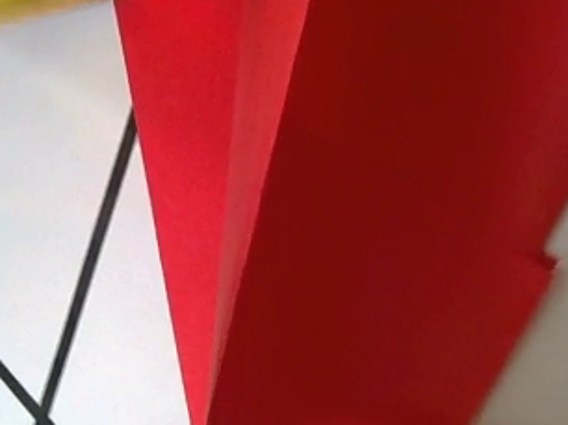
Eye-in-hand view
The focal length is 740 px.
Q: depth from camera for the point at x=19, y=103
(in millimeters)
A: approximately 163 millimeters
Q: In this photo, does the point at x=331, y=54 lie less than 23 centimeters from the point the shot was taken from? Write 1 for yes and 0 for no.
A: 1
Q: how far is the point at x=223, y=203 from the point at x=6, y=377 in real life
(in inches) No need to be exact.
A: approximately 3 inches
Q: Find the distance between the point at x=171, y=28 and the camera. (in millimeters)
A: approximately 131 millimeters
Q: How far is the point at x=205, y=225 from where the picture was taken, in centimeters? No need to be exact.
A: approximately 13 centimeters
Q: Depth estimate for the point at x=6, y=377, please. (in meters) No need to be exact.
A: approximately 0.17 meters
